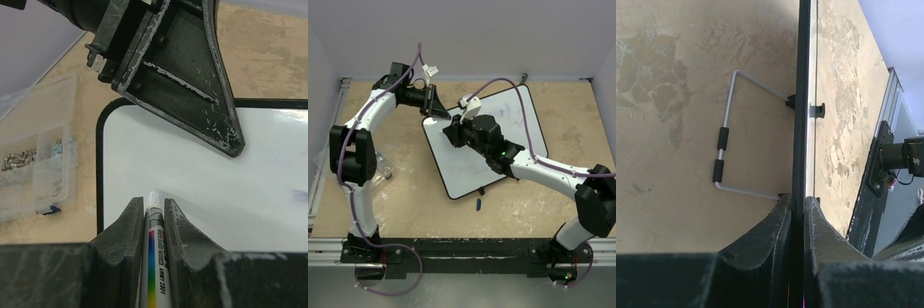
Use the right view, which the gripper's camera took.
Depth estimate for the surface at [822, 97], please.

about 50 centimeters

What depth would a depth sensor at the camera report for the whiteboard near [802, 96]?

about 13 centimeters

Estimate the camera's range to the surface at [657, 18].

about 30 centimeters

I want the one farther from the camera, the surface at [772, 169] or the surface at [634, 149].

the surface at [772, 169]

